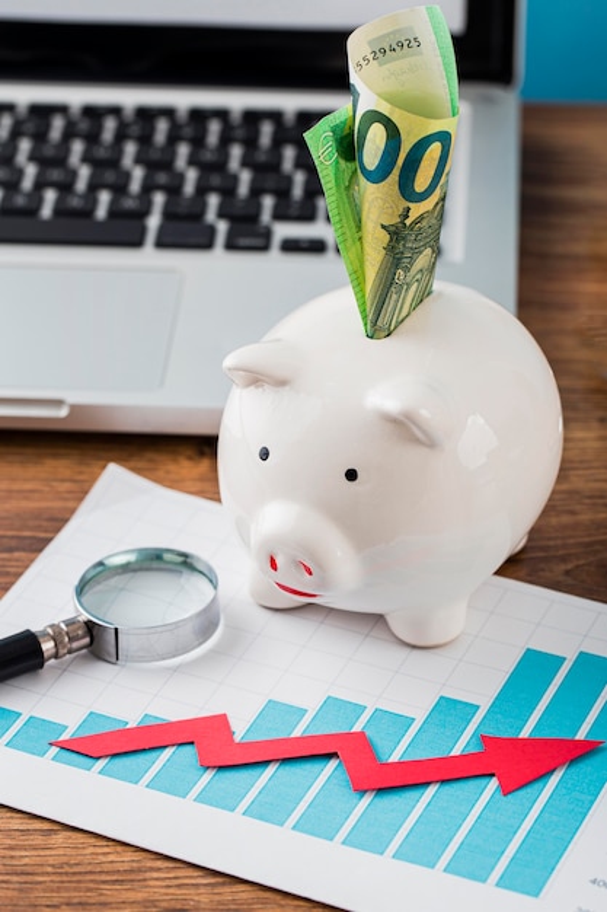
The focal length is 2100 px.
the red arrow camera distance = 61.5 cm
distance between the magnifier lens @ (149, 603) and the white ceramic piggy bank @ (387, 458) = 10.5 cm
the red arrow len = 15.6 cm
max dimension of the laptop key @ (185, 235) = 2.2 cm
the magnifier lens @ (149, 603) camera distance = 65.5 cm
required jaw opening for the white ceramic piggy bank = 10.2 cm
